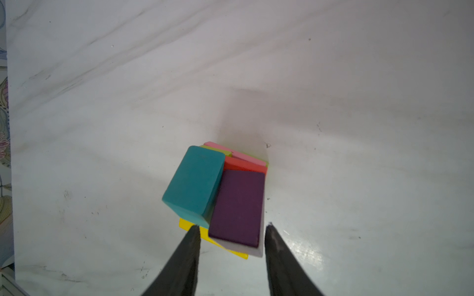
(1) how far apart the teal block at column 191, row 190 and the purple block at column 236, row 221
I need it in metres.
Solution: 0.03 m or so.
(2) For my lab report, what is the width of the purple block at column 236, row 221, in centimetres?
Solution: 3 cm or so.
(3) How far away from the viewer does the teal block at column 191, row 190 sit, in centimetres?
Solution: Somewhere near 11 cm.
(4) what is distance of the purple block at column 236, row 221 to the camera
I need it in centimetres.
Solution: The purple block at column 236, row 221 sits about 10 cm away.
